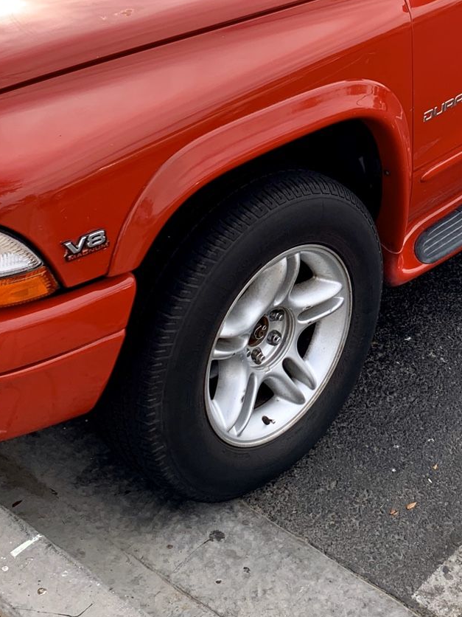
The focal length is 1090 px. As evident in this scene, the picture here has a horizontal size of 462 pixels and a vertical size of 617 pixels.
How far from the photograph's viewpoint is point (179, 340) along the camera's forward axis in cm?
242

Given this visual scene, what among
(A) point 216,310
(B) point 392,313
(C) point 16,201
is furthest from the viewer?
(B) point 392,313

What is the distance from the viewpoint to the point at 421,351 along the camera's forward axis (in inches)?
138

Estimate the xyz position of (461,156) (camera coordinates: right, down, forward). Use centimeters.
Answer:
(67, -44, 309)

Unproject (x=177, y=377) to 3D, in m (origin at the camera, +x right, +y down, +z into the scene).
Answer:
(-0.12, 0.15, 2.47)

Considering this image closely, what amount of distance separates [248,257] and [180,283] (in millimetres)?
170

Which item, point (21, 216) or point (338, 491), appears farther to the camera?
point (338, 491)

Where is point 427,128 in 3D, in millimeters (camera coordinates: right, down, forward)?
(530, -486, 2895)

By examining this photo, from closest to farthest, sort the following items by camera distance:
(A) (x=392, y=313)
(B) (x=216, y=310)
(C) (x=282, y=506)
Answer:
1. (B) (x=216, y=310)
2. (C) (x=282, y=506)
3. (A) (x=392, y=313)

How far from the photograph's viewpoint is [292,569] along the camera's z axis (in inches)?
106

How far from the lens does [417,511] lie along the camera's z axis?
2895 mm

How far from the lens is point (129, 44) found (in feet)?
7.46

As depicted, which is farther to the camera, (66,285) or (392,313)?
(392,313)

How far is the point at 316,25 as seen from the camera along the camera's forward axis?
8.20 ft

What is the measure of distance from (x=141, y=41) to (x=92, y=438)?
1263mm

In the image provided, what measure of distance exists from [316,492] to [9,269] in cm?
119

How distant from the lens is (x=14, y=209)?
2086 millimetres

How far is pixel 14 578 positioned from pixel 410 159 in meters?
1.40

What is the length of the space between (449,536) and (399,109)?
1.09 meters

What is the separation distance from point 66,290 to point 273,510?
0.98m

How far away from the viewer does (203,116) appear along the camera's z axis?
2270 millimetres

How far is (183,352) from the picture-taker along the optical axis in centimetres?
244

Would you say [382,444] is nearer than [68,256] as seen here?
No
